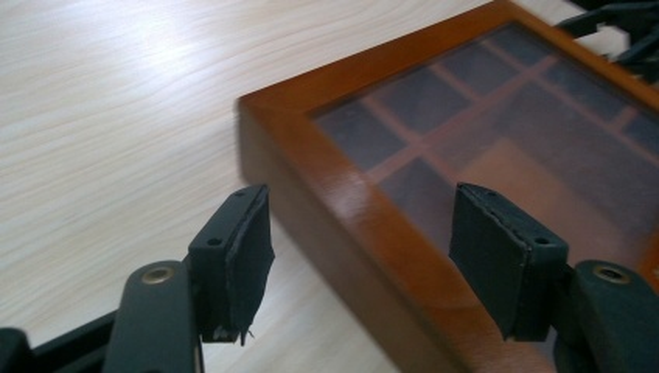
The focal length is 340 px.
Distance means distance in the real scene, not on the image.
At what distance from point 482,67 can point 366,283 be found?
17.4cm

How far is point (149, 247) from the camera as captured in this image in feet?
0.573

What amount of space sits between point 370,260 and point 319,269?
1.91 inches

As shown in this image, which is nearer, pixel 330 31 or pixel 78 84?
pixel 78 84

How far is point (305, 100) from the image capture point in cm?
17.7

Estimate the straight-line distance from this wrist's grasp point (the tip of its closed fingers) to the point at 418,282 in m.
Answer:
0.043

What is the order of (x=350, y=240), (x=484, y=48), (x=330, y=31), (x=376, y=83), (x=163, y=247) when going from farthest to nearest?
(x=330, y=31)
(x=484, y=48)
(x=376, y=83)
(x=163, y=247)
(x=350, y=240)

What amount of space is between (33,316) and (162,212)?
69 mm

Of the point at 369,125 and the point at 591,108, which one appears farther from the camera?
the point at 591,108

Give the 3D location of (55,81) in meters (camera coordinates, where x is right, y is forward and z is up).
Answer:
(-0.180, 0.220, 0.069)

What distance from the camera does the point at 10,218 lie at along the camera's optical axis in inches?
6.67

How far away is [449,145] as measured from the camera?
0.187m

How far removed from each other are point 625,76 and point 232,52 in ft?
0.975

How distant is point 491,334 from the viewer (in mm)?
114

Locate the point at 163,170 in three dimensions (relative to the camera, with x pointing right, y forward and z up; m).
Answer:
(-0.099, 0.200, 0.010)

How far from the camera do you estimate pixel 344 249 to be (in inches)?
5.88

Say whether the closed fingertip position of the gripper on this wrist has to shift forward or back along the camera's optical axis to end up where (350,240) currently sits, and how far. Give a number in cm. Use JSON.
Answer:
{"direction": "forward", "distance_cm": 2.8}

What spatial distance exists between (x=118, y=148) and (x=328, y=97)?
0.130 meters

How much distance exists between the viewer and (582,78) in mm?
246

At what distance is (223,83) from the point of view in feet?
0.811

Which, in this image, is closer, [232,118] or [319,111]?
[319,111]

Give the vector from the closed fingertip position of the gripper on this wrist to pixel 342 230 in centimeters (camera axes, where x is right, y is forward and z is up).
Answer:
(-0.4, 3.1, -1.1)

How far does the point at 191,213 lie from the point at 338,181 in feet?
0.298

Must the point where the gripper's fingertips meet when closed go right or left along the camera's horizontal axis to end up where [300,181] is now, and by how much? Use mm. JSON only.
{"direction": "left", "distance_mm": 23}

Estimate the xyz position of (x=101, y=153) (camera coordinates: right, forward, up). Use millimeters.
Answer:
(-135, 198, 20)

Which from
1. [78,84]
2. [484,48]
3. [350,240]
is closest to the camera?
[350,240]

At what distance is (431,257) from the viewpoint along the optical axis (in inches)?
5.33
